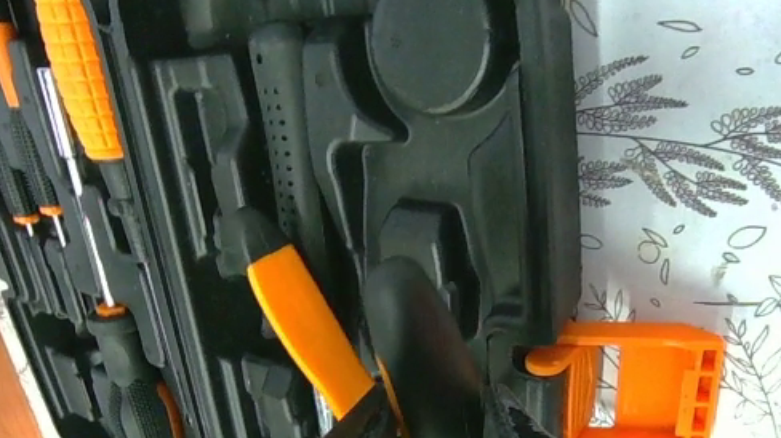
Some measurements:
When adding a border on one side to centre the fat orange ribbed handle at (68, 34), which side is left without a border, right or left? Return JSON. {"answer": "right"}
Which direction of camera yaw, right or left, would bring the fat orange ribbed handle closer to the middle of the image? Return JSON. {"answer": "left"}
